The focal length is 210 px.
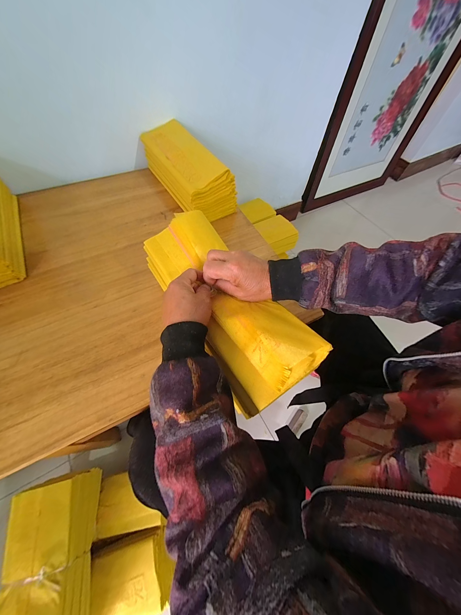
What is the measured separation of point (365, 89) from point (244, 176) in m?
0.601

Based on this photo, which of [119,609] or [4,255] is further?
[119,609]

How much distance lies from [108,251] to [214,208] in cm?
27.4

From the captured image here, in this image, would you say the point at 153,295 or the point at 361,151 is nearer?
the point at 153,295

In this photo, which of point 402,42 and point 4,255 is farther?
point 402,42

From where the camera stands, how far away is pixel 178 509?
0.176 metres

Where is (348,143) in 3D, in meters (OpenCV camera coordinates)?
(0.598, -0.832, 1.074)

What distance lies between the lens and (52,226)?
1.717ft

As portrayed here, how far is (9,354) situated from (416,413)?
23.19 inches

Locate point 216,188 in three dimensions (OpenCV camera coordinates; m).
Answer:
(-0.033, -0.283, 0.502)

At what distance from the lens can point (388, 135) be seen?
45.23 inches

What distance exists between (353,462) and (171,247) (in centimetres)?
36.3

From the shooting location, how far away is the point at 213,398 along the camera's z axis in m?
0.226

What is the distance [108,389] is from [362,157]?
1602 mm

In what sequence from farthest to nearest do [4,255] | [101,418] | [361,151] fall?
[361,151] → [4,255] → [101,418]

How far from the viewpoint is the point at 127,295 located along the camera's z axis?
432mm

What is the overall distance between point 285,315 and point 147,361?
249mm

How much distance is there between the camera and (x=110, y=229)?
0.526 metres

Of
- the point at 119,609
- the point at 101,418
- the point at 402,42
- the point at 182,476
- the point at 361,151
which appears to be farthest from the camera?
the point at 361,151

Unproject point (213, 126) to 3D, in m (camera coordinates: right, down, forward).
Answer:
(-0.068, -0.711, 0.832)

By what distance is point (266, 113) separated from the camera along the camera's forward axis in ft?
2.692

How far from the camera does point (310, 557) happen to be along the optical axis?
147 millimetres

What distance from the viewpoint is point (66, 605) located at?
1.317ft
